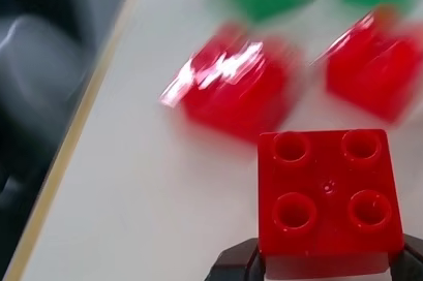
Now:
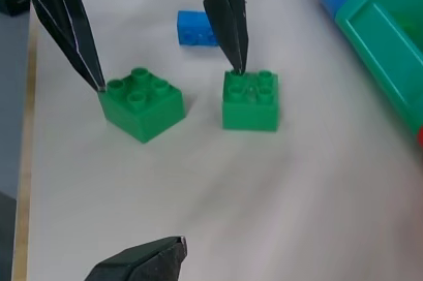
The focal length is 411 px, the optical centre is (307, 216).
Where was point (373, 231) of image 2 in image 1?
out of view
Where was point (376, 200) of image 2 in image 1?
out of view
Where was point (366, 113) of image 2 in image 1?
out of view
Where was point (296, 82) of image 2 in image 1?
out of view
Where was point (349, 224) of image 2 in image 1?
out of view
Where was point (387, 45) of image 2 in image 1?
out of view
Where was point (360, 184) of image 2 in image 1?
out of view
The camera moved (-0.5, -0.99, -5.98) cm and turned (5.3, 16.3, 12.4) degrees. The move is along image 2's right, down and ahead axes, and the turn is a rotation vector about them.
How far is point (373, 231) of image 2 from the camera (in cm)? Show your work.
In image 1: out of view, so can't triangulate
Estimated depth ≈ 20.3 cm
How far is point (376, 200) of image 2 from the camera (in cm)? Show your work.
In image 1: out of view, so can't triangulate
Estimated depth ≈ 21.6 cm
